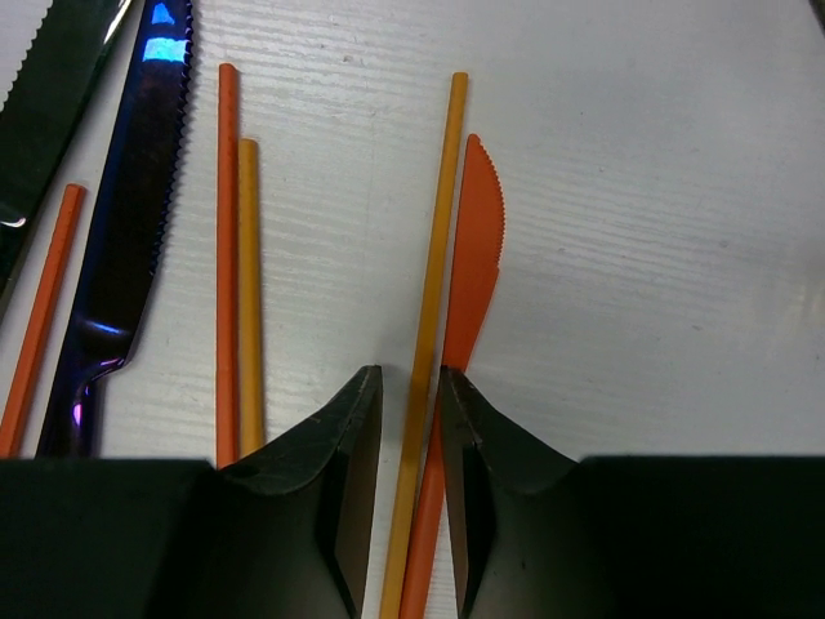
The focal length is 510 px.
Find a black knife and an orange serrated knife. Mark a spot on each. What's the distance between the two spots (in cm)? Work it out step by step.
Black knife: pixel (121, 257), depth ≈ 14.3 cm
Orange serrated knife: pixel (480, 226), depth ≈ 14.6 cm
Offset in the image plane ≈ 10.2 cm
Depth offset = 14.6 − 14.3 = 0.3 cm
Straight-line distance = √(offset in the image plane² + depth offset²) = √(10.2² + 0.3²) = 10.2 cm
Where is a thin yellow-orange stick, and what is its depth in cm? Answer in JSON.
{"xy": [431, 302], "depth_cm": 14.9}
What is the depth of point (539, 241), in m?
0.147
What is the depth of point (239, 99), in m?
0.137
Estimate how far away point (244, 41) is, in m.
0.134
